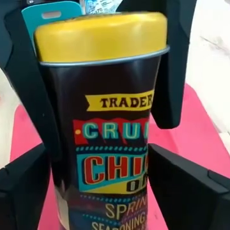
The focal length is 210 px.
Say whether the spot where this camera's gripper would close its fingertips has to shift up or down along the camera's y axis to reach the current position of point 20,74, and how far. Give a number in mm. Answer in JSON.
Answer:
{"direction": "up", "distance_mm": 33}

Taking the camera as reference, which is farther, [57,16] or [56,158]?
[57,16]

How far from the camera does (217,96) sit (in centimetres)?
31.6

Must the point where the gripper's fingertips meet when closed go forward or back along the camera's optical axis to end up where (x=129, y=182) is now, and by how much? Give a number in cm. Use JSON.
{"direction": "back", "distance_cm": 3.0}

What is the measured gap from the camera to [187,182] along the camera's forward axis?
7.4 centimetres

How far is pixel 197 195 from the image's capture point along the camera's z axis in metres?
0.070

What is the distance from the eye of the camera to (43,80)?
0.069m

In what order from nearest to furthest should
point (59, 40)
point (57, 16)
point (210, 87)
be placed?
point (59, 40) < point (210, 87) < point (57, 16)

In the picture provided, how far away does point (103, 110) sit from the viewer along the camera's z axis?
0.068 meters

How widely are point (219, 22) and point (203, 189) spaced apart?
43.6 centimetres

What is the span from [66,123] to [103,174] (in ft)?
0.078

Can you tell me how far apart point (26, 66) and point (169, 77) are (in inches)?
2.18

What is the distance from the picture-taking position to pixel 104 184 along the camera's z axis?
0.078 m

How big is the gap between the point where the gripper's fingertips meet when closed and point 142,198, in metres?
0.033

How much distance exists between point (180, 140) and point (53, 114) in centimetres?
21.2

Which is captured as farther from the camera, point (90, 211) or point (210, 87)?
point (210, 87)

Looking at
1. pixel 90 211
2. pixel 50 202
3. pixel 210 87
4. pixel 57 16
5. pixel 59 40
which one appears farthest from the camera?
pixel 57 16

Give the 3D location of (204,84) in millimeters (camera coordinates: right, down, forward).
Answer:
(128, -44, 329)

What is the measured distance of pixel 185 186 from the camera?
0.075 m

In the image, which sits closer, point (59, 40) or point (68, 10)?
point (59, 40)

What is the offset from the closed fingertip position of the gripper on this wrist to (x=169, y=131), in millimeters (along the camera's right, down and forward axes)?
(75, 1, 166)

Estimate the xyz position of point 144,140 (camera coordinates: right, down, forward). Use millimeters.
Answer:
(10, 9, 78)

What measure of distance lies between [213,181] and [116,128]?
3.4 cm

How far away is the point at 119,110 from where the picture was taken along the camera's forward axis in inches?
2.71

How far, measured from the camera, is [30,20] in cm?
34.0

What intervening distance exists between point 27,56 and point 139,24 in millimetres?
36

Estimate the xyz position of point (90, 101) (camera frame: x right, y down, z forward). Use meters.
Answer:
(-0.008, -0.004, 0.067)
